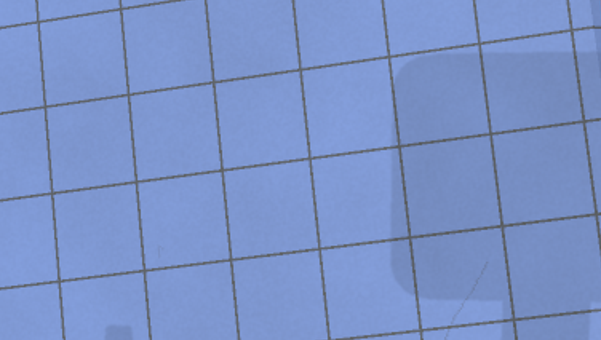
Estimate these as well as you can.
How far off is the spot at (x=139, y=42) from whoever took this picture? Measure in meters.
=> 0.234 meters.
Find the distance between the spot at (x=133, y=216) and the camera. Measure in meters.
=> 0.230 meters.
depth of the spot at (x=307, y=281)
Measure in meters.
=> 0.221 meters.
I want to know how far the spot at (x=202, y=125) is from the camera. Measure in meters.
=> 0.229 meters.
